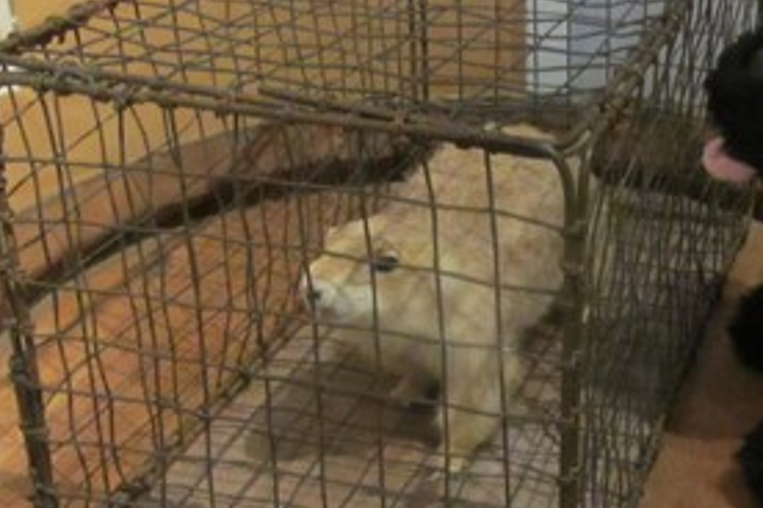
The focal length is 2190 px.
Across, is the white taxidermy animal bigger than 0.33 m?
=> No.
